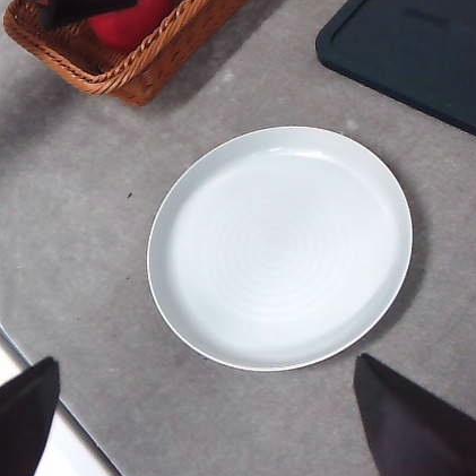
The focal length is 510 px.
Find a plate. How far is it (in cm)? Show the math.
Pixel: (279, 245)
Edge pixels: (148, 248), (410, 248)
Size in the image = 410 − 148 = 262 px
Physical size ≈ 18.4 cm
Depth = focal length × physical size ÷ size in the image = 510 × 18.4 ÷ 262 = 35.8 cm
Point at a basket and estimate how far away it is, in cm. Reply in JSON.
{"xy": [131, 76], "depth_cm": 41.1}
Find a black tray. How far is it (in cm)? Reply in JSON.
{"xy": [465, 50], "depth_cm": 37.8}
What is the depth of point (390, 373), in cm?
11.0
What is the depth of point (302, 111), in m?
0.410
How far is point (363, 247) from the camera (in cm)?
34.4
